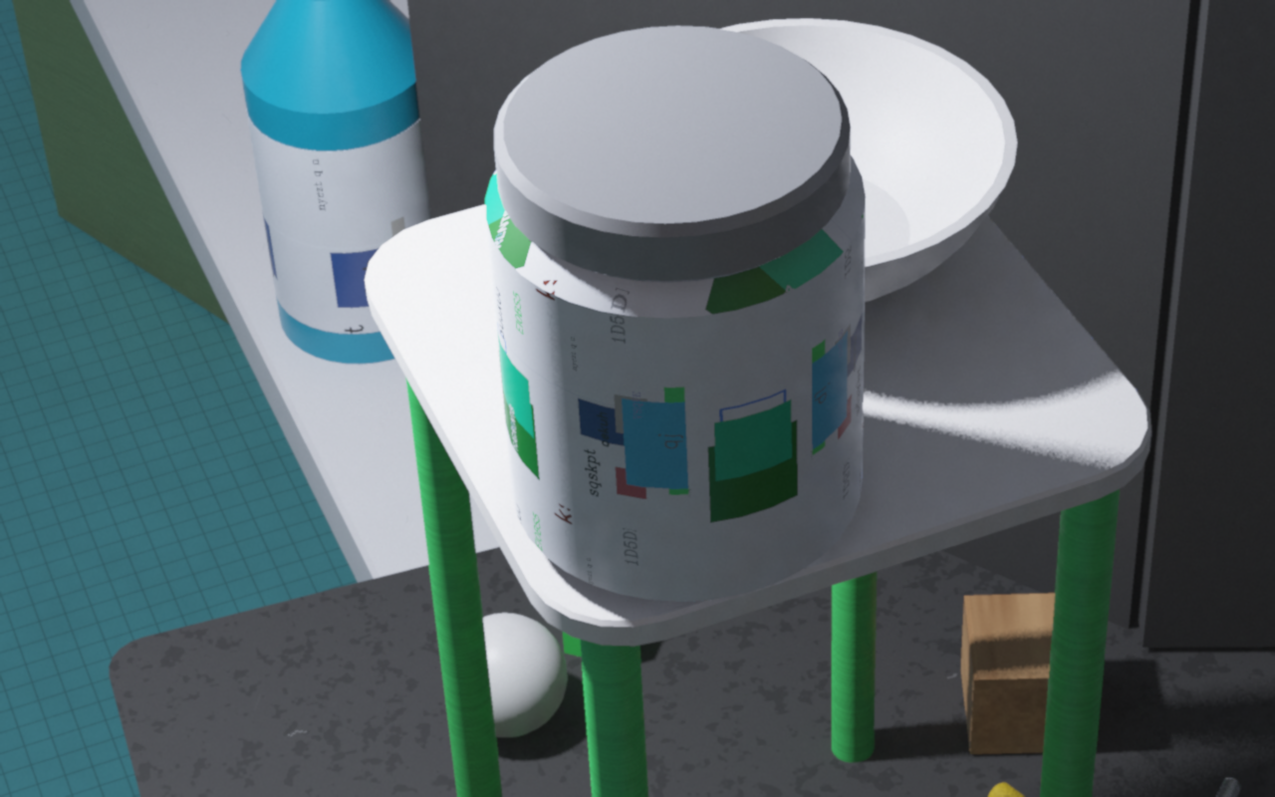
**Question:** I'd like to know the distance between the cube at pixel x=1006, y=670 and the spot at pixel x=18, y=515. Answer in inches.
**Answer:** 56.9 in.

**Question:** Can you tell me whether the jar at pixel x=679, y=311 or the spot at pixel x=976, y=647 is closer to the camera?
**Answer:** The jar at pixel x=679, y=311.

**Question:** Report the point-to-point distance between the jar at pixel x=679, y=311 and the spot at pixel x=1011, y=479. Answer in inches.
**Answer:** 4.8 in.

